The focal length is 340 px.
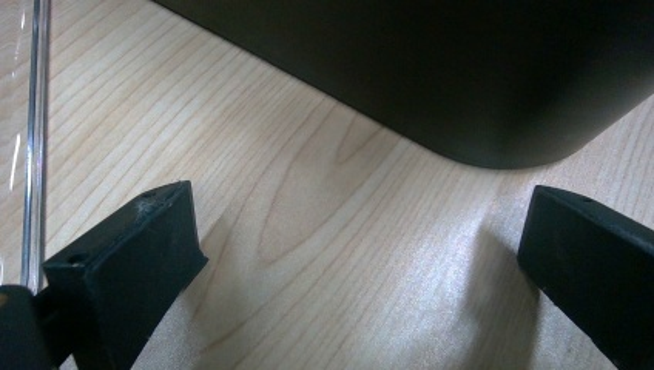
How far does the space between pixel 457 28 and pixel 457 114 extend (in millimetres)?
25

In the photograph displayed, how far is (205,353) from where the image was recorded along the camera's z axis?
0.085m

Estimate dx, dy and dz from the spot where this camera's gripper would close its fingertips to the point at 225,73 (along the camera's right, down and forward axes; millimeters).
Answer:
(-47, -49, 11)

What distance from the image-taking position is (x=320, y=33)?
0.316 feet

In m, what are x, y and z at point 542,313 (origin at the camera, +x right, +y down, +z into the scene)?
(0.058, 0.035, 0.090)

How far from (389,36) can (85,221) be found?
0.102m

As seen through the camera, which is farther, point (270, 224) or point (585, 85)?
point (270, 224)

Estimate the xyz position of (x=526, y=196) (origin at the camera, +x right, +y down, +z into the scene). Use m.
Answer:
(0.062, 0.003, 0.104)

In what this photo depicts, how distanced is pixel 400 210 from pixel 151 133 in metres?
0.086

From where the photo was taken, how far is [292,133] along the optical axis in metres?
0.113

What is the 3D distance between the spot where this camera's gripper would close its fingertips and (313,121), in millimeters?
33

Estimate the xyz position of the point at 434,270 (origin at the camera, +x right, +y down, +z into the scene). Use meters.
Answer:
(0.030, 0.024, 0.094)

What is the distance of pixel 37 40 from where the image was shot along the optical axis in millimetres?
131

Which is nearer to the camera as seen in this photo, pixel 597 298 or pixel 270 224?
pixel 597 298

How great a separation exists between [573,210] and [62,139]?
14.8 centimetres

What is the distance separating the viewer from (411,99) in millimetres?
95

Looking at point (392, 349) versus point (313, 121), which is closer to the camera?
point (392, 349)

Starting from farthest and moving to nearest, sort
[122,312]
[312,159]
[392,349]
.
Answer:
[312,159] → [392,349] → [122,312]

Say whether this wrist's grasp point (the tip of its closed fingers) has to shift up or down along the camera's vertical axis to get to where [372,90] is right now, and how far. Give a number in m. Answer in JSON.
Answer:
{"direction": "up", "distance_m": 0.036}

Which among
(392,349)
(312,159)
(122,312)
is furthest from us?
(312,159)

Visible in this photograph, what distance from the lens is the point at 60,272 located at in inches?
2.05

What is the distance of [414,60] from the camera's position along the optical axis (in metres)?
0.084

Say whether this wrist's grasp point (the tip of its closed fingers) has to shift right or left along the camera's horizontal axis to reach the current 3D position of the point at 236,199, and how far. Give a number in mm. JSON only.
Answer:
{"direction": "left", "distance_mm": 37}

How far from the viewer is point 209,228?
0.325 feet

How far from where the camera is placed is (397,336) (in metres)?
0.087

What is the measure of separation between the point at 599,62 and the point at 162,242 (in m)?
0.095

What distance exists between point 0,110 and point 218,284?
103mm
